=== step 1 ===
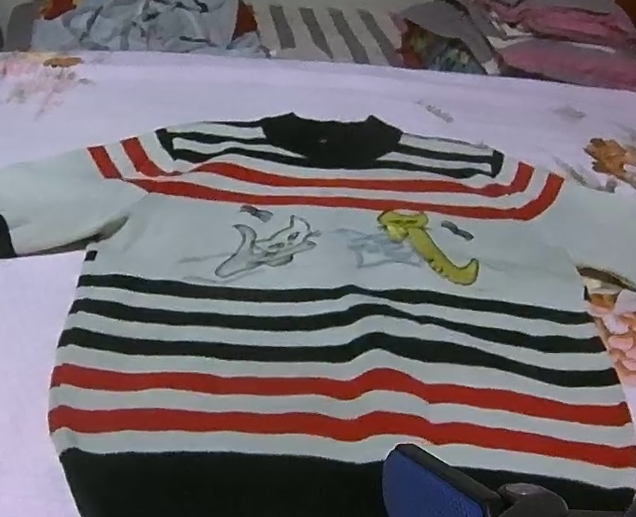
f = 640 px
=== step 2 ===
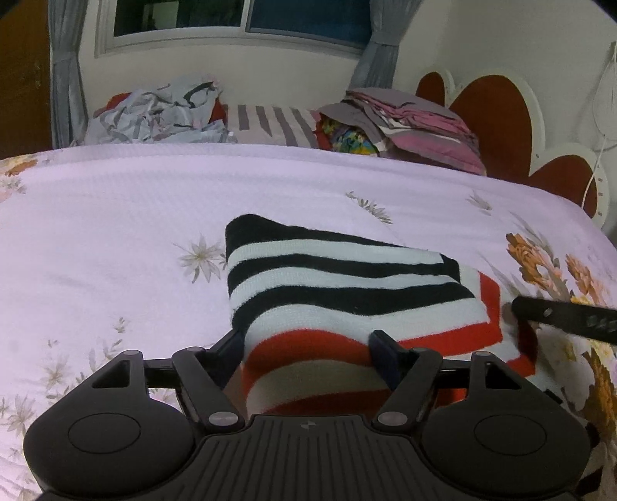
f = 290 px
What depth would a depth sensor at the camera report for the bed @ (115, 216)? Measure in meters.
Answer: 0.232
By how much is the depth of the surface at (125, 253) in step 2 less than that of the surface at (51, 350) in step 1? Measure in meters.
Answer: 0.220
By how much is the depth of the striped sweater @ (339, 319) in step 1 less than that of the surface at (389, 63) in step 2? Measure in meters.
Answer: 0.884
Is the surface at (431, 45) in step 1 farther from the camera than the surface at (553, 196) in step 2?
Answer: Yes
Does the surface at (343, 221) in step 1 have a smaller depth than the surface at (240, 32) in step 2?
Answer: Yes
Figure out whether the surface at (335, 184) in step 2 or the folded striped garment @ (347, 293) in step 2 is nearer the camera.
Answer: folded striped garment @ (347, 293) in step 2
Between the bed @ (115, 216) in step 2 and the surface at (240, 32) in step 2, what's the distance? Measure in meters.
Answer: 1.574
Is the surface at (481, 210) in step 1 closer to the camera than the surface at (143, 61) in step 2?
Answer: Yes
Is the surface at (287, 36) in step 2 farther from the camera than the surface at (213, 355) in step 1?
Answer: Yes
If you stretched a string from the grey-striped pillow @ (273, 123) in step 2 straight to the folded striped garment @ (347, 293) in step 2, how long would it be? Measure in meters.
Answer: 1.312
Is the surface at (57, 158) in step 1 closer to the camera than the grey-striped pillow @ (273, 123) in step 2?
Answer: Yes
